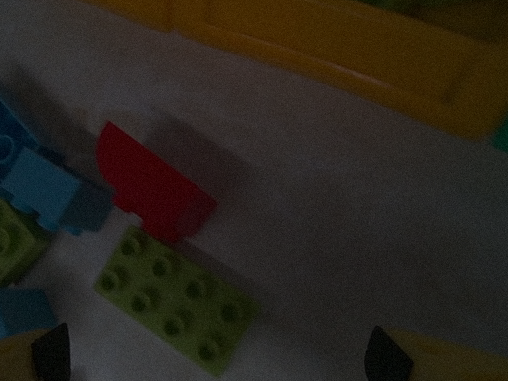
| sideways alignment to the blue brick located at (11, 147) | left by 9 cm |
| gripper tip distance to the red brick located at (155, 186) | 7 cm |
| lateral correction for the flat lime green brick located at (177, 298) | left |
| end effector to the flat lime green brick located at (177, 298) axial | 6 cm |
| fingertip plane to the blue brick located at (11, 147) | 11 cm |
